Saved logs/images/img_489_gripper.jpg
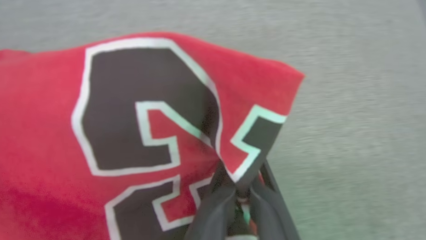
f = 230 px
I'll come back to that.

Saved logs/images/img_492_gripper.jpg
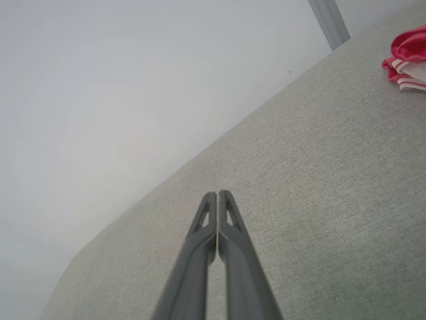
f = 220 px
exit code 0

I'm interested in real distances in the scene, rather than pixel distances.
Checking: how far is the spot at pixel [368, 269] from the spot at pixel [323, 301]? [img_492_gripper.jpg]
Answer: 3.7 cm
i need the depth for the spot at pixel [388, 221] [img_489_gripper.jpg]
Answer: 13.1 cm
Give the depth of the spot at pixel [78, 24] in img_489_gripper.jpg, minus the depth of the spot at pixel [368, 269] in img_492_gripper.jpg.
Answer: 2.9 cm
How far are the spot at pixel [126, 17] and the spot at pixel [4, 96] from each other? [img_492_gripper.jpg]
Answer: 30.0 cm
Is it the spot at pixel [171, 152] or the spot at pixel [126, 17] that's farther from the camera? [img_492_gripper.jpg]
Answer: the spot at pixel [171, 152]
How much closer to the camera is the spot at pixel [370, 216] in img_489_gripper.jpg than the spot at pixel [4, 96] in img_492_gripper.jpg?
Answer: 30.0 cm
